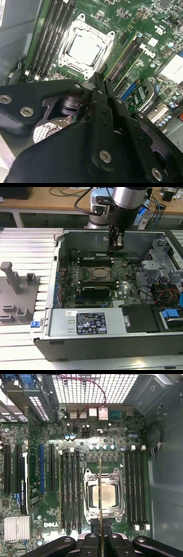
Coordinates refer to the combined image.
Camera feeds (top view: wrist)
- Find the real distance, not the image one, between the socket at pixel 83,50 and the point at 111,33.
- 2.2 inches
- Out of the point at 24,148 and the socket at pixel 83,50, which one is the farther away?
- the socket at pixel 83,50
- How distant is the point at 9,129 from the point at 118,100?
- 3.6 inches
- Given the point at 91,172 and the point at 2,52, return the one closer to the camera.
- the point at 91,172
